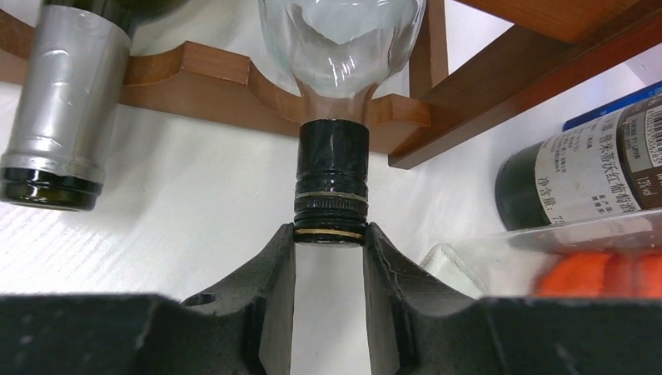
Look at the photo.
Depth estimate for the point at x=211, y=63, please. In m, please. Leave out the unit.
0.145
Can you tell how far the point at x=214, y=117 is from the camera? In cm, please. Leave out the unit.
17.2
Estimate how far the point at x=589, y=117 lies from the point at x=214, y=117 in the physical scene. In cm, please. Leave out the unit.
27.3
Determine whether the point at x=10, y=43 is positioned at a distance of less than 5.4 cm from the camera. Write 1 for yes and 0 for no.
0
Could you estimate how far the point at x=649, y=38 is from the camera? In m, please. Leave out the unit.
0.102
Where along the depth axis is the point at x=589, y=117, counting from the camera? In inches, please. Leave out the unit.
10.7
